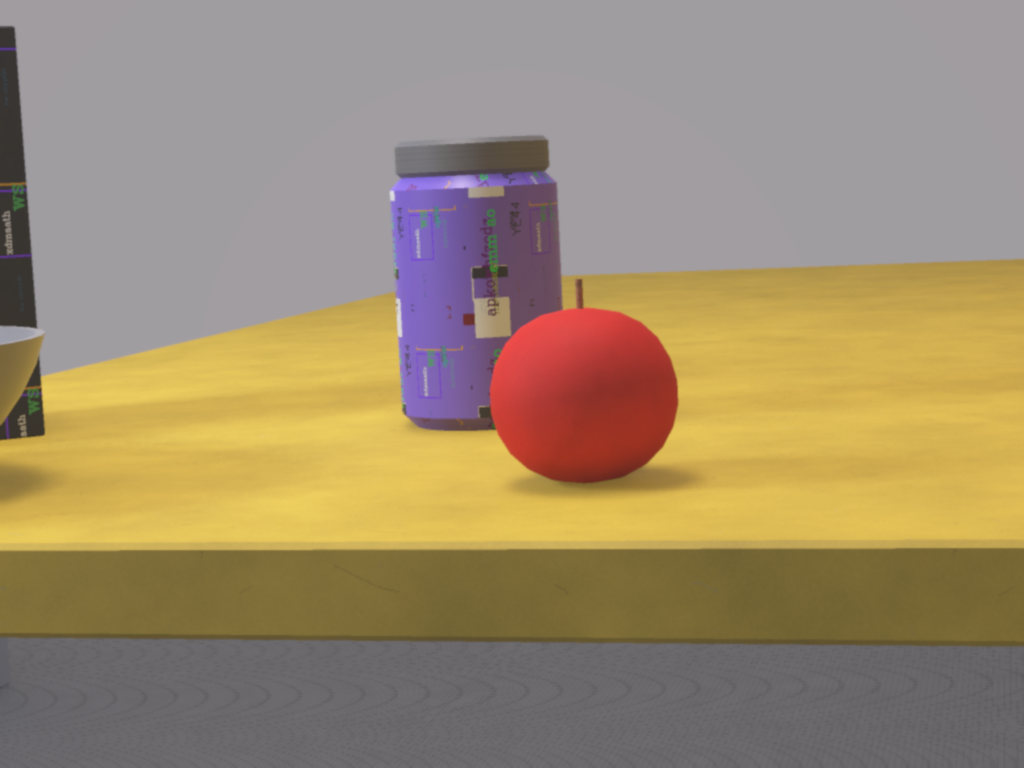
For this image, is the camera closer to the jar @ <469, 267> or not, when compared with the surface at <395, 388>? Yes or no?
yes
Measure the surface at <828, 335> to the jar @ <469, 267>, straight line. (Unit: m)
roughly 0.42 metres
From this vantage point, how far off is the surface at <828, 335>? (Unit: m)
roughly 1.20 metres
